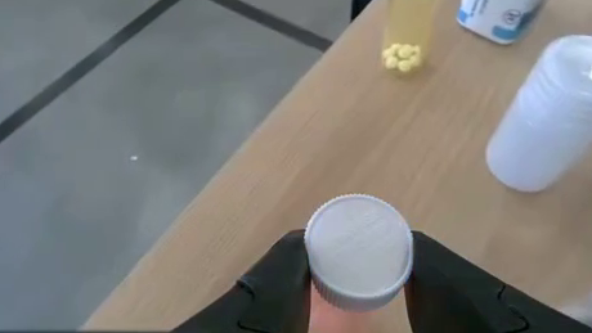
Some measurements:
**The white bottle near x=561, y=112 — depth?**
13.7cm

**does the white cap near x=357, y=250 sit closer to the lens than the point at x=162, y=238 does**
yes

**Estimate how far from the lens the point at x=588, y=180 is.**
17.6cm

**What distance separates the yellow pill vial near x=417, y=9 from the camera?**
18.7cm

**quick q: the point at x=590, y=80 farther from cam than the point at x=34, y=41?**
no

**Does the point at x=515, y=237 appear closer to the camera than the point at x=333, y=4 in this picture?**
yes

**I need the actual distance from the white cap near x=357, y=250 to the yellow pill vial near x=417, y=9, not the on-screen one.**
13.3cm

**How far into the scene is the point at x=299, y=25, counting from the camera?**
167.9cm

